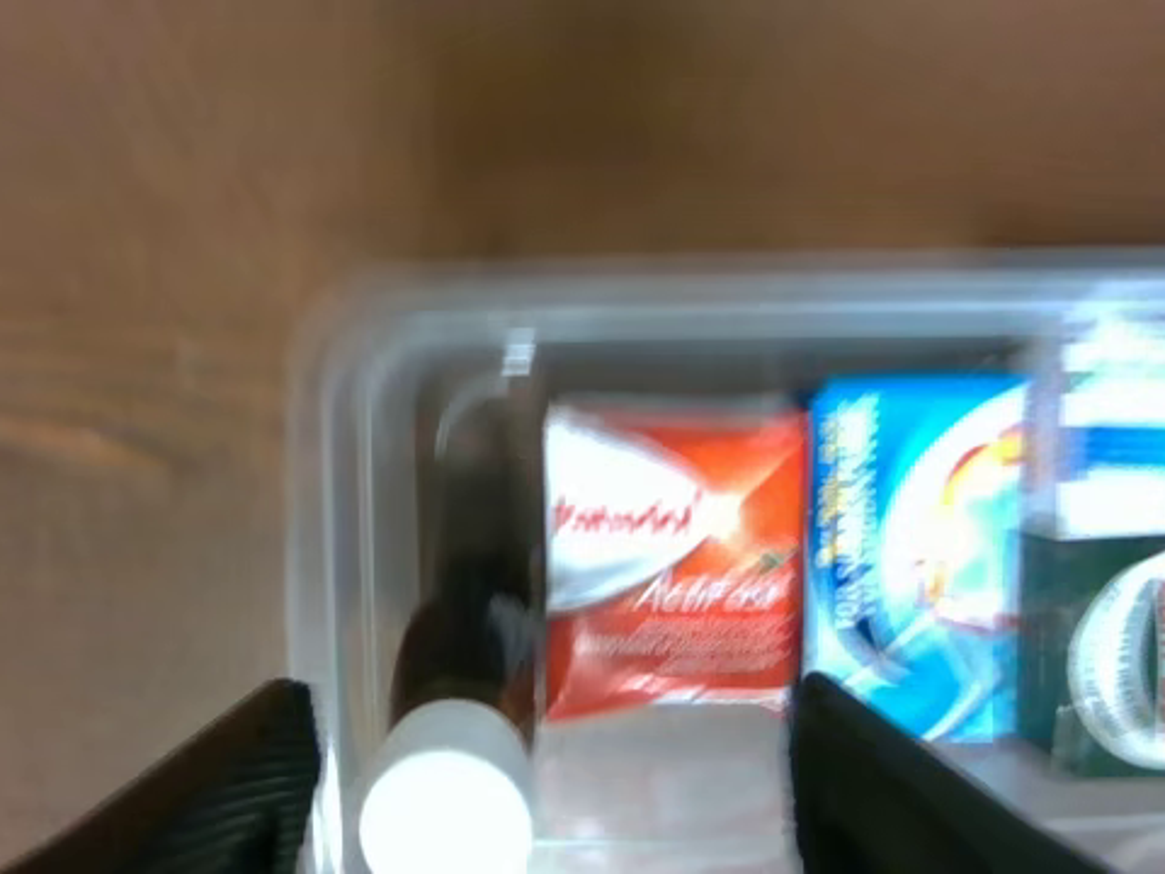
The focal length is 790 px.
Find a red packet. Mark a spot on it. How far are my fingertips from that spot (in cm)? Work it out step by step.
Where the fingertips would meet: at (525, 716), depth ≈ 9.5 cm
Red packet: at (675, 494), depth ≈ 20.6 cm
Ahead = object depth - fingertip depth = 20.6 - 9.5 = 11.1 cm
Right of the fingertips ≈ 3.8 cm
Down from the fingertips ≈ -1.9 cm
Total distance = sqrt(ahead^2 + right^2 + down^2) = sqrt(11.1^2 + 3.8^2 + (-1.9)^2) = 11.9 cm
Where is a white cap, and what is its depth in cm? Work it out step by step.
Position in the image: (447, 799)
Opposite edges: (370, 786), (530, 786)
Size in pixels = 530 - 370 = 160 px
Real size ≈ 2.7 cm
Distance = focal length * real size / size in pixels = 790 * 2.7 / 160 = 13.3 cm
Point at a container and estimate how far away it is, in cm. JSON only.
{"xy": [685, 328], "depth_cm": 24.5}
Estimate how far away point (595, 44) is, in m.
0.240
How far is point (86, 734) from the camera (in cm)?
24.3
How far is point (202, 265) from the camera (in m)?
0.237
